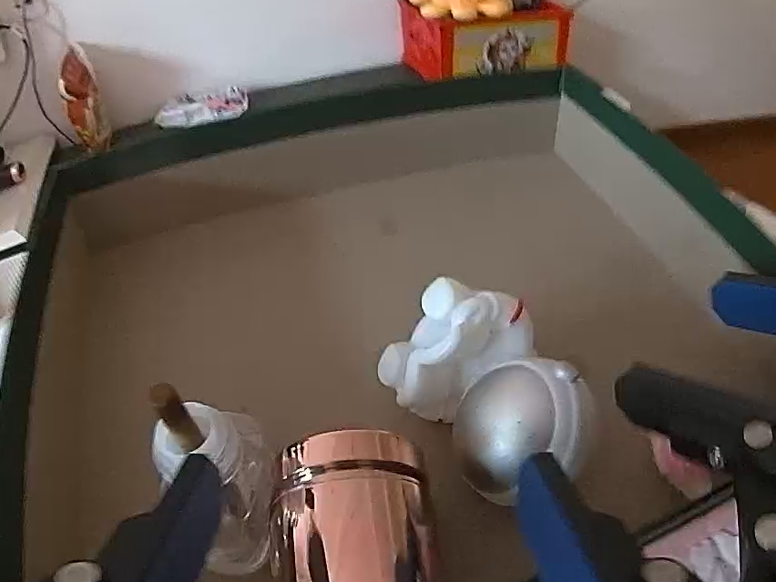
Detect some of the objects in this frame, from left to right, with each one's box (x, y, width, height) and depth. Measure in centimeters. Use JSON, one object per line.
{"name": "clear plastic bottle", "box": [151, 402, 122, 174], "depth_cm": 13.8}
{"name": "white plush toy", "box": [378, 277, 157, 145], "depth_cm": 15.9}
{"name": "silver round object", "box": [453, 365, 103, 130], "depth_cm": 14.9}

